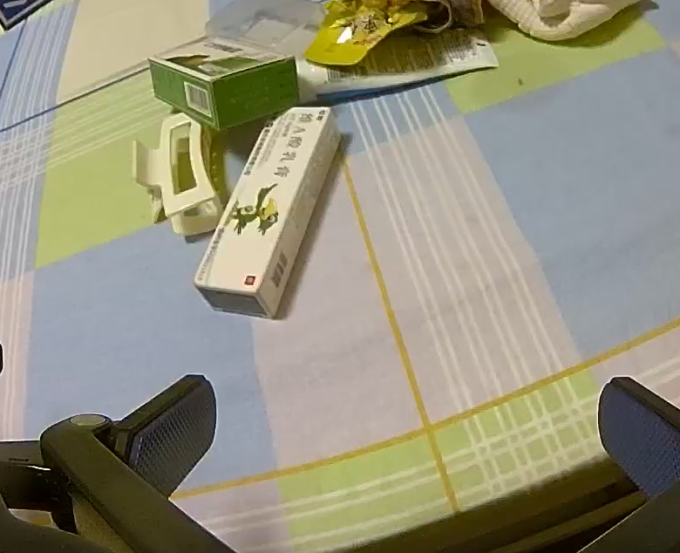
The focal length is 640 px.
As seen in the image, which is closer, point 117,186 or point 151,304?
point 151,304

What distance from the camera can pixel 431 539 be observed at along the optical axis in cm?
26.9

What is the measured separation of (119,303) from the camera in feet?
1.208

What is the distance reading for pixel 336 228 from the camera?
1.169 ft

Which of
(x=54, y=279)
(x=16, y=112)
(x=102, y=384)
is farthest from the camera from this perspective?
(x=16, y=112)

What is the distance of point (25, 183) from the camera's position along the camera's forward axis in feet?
1.504

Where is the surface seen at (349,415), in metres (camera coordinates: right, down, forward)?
(0.004, 0.064, 0.297)

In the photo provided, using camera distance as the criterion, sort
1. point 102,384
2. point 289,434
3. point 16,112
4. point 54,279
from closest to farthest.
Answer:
point 289,434
point 102,384
point 54,279
point 16,112

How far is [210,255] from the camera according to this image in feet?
1.098

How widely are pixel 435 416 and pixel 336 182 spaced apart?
0.153 m

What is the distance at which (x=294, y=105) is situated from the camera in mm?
415

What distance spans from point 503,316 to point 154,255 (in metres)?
0.207

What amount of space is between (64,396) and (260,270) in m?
0.141

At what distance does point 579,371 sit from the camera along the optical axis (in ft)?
0.908

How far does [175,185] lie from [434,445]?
207 mm

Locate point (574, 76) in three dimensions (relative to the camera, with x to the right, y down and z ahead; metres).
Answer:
(0.144, -0.123, 0.370)

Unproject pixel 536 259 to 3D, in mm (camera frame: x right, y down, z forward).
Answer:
(97, -8, 312)

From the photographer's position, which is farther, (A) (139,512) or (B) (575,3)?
(B) (575,3)

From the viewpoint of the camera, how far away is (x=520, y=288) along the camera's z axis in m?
0.307

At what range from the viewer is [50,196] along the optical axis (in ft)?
1.449

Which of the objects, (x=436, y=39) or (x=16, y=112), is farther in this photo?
(x=16, y=112)

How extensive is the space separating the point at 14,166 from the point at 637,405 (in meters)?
0.500

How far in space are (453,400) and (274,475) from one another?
89 millimetres
